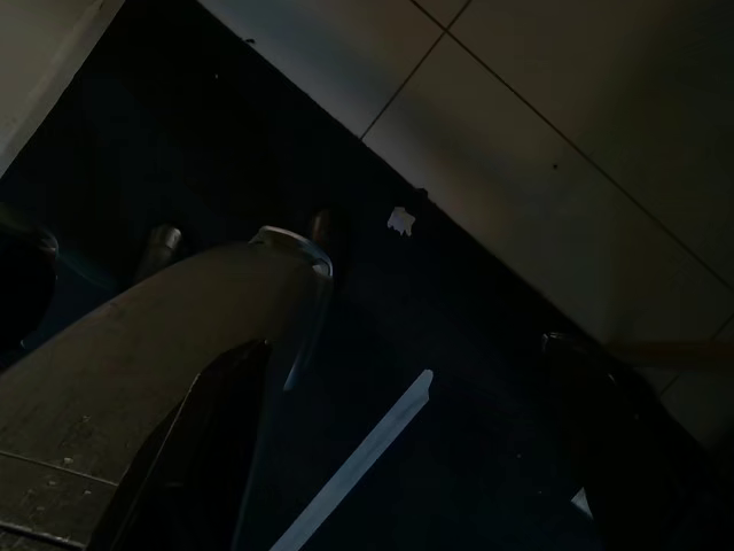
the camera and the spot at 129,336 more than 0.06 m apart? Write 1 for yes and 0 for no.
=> 1
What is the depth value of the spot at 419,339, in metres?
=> I'd estimate 0.607 m.
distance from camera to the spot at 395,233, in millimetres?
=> The camera is 597 mm from the spot at 395,233.
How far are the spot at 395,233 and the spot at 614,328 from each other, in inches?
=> 12.7 in or so.
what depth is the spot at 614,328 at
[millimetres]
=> It's roughly 620 mm from the lens.
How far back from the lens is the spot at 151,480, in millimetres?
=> The camera is 66 mm from the spot at 151,480.
